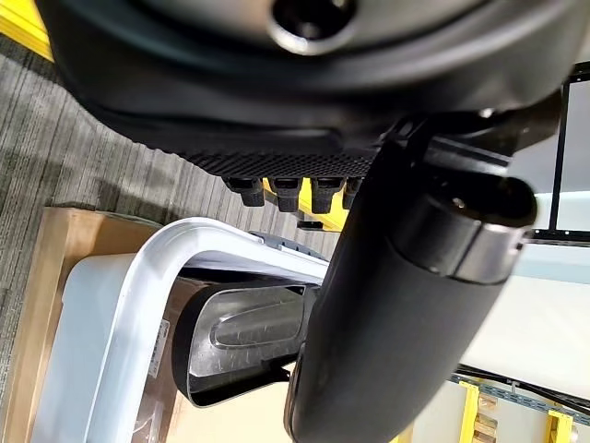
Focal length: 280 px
Query: Could you estimate how far pixel (23,75) is from the camera?
Result: 450 millimetres
Query: How far does pixel (454,326) lie from the point of view of this shot?
Result: 62 millimetres
Query: Give me the depth of pixel (39,254).
Result: 444 millimetres
Query: how far away is pixel (230,299) from the camera in this shot
Result: 334 millimetres
Query: camera to pixel (361,301) longer than camera to pixel (351,170)? (yes/no)
Result: no
Query: what is distance of pixel (78,232) to the camera
Result: 395 millimetres
